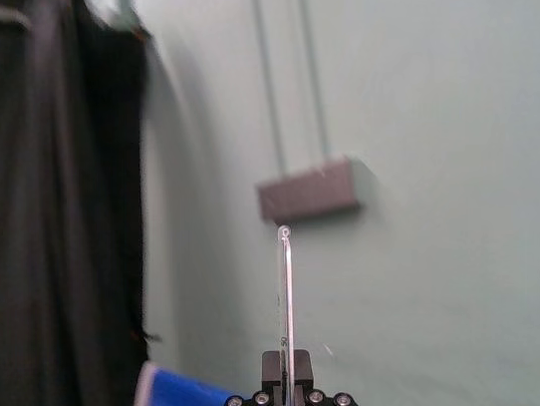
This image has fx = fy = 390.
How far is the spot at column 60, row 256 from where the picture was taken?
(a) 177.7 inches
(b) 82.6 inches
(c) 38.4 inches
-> c
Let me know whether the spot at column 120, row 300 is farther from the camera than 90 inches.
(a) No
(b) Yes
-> a
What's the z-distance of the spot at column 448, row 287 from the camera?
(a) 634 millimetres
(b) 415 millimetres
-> a
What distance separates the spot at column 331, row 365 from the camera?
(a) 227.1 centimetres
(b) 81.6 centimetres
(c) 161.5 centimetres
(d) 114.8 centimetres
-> b
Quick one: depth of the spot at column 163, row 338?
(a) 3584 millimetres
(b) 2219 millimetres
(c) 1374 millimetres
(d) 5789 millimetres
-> c
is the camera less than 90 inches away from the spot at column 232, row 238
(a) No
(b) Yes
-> b
